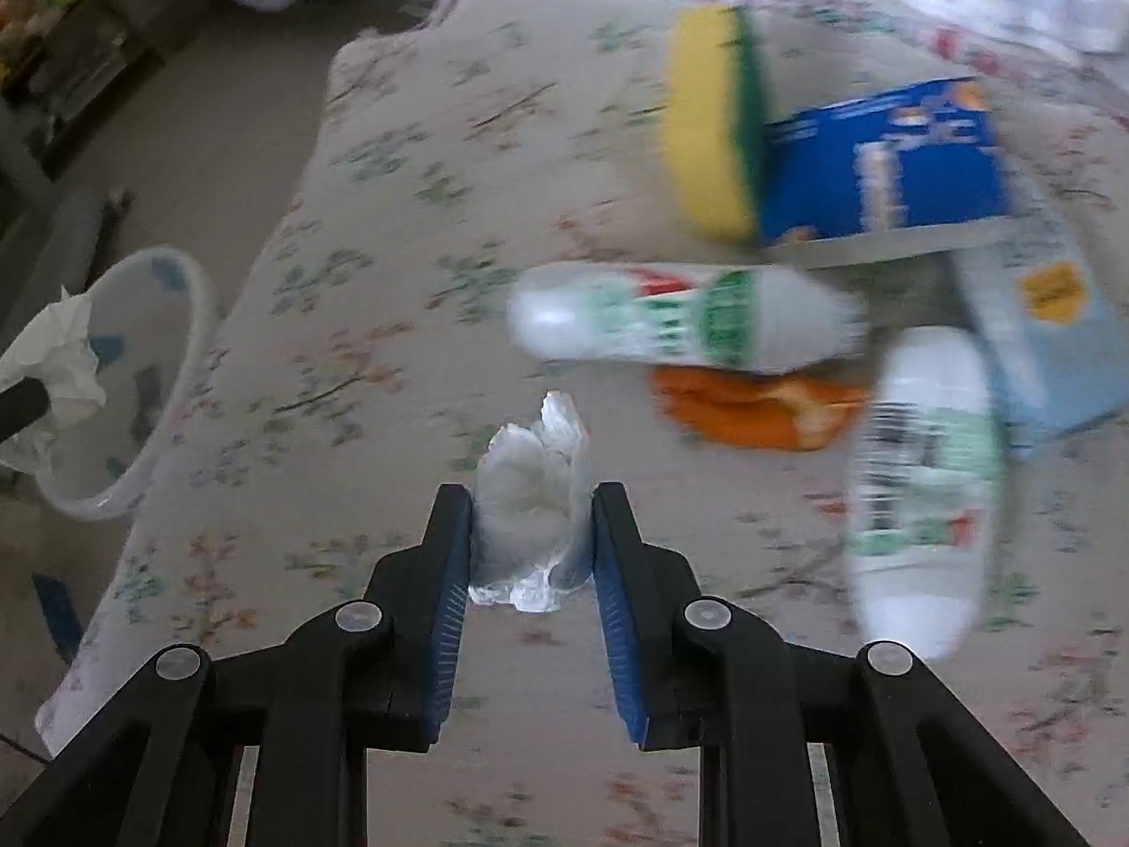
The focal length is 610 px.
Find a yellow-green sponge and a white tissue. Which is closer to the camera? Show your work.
Yellow-green sponge: at (711, 126), depth: about 18.5 cm
White tissue: at (531, 555), depth: about 11.5 cm
Compare the depths: 11.5 < 18.5
Closer: white tissue
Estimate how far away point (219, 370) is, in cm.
27.4
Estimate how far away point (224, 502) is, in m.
0.239
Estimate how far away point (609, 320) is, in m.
0.193
